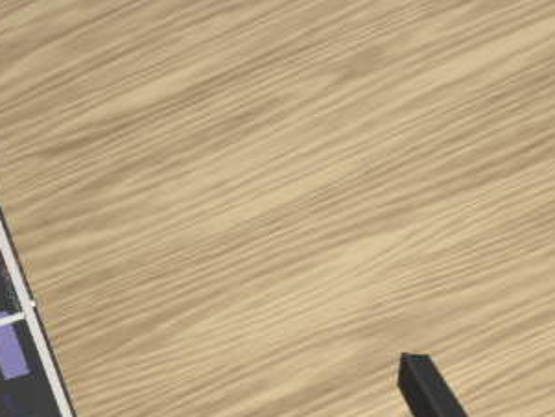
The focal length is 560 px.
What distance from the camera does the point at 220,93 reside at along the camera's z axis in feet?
0.879

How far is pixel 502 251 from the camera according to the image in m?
0.301

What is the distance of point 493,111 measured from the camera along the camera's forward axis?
0.948ft

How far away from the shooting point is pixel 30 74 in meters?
0.253

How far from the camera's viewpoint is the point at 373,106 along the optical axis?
0.918 feet

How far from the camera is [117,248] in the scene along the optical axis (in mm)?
272

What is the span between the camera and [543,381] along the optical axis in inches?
12.42

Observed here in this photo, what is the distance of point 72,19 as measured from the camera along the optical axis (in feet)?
0.828
